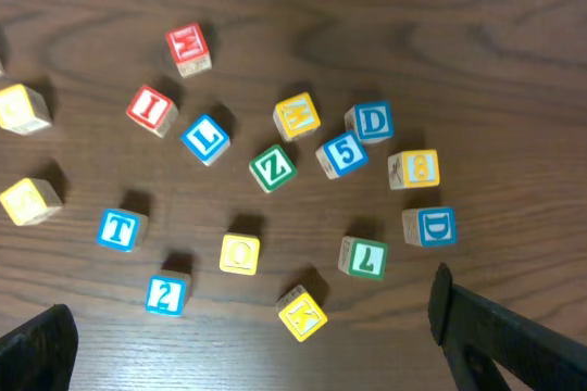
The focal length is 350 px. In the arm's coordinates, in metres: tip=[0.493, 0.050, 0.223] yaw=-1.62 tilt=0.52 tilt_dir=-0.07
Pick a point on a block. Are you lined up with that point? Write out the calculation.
Block: at (301, 314)
Where the gripper would land: (240, 258)
Gap right in the picture ≈ 0.051 m
Gap up in the picture ≈ -0.046 m
Picture right, in the arm's axes = (cos(yaw), sin(yaw)) = (cos(-1.62), sin(-1.62)) = (-0.049, -0.999)
Picture up, in the arm's axes = (-sin(yaw), cos(yaw)) = (0.999, -0.049)
Move = gap right × picture right + gap up × picture up = 0.051 × (-0.049, -0.999) + (-0.046) × (0.999, -0.049) = (-0.048, -0.049) m
Target = tip + move = (0.493, 0.050) + (-0.048, -0.049) = (0.445, 0.001) m
Length of the move = √((-0.048)² + (-0.049)²) = 0.069 m
Lined up (within 0.02 m)? 0.069 ≥ 0.02, so no
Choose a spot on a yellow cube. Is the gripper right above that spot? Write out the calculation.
Yellow cube: at (19, 103)
Where the gripper would land: (240, 258)
Gap right in the picture ≈ -0.186 m
Gap up in the picture ≈ 0.126 m
Picture right, in the arm's axes = (cos(yaw), sin(yaw)) = (cos(-1.62), sin(-1.62)) = (-0.049, -0.999)
Picture up, in the arm's axes = (-sin(yaw), cos(yaw)) = (0.999, -0.049)
Move = gap right × picture right + gap up × picture up = -0.186 × (-0.049, -0.999) + 0.126 × (0.999, -0.049) = (0.135, 0.180) m
Target = tip + move = (0.493, 0.050) + (0.135, 0.180) = (0.628, 0.230) m
Length of the move = √(0.135² + 0.180²) = 0.225 m
Lined up (within 0.02 m)? 0.225 ≥ 0.02, so no
